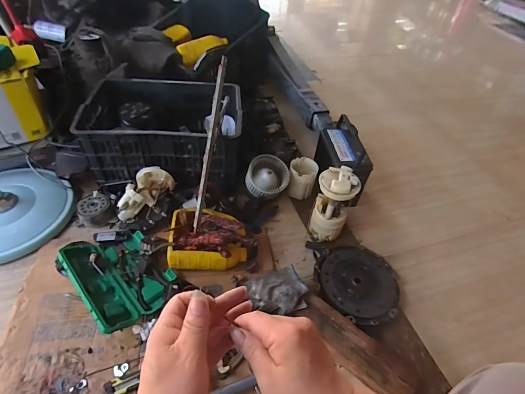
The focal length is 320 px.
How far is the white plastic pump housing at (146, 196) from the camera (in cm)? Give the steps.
Endpoints: (118, 217), (169, 173)
Actual span ≈ 21.2 cm
Span in the image = √((169 − 118)² + (217 − 173)²) = 67 px
Depth = focal length × actual span ÷ span in the image = 320 × 21.2 ÷ 67 = 101.3 cm
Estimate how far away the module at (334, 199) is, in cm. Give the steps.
Endpoints: (347, 166), (313, 239)
Actual span ≈ 25.4 cm
Span in the image = √((347 − 313)² + (239 − 166)²) = 81 px
Depth = focal length × actual span ÷ span in the image = 320 × 25.4 ÷ 81 = 100.3 cm
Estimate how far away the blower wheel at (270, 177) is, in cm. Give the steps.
Endpoints: (265, 154), (265, 200)
Actual span ≈ 16.2 cm
Span in the image = 200 − 154 = 46 px
Depth = focal length × actual span ÷ span in the image = 320 × 16.2 ÷ 46 = 112.7 cm
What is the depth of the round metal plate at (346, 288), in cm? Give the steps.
Endpoints: (315, 279), (397, 279)
Actual span ≈ 24.3 cm
Span in the image = 397 − 315 = 82 px
Depth = focal length × actual span ÷ span in the image = 320 × 24.3 ÷ 82 = 94.8 cm
